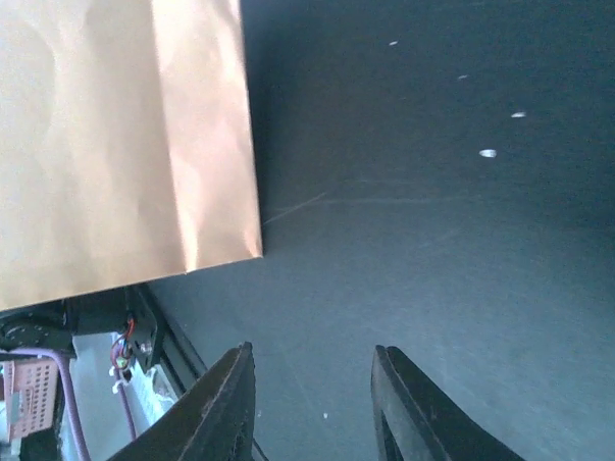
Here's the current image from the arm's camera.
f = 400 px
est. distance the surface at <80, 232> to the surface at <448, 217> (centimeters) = 18
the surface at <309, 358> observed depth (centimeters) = 24
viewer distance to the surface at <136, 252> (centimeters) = 22
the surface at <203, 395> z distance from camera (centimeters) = 7
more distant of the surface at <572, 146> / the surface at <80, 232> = surface at <80, 232>
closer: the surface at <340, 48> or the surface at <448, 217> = surface at <448, 217>
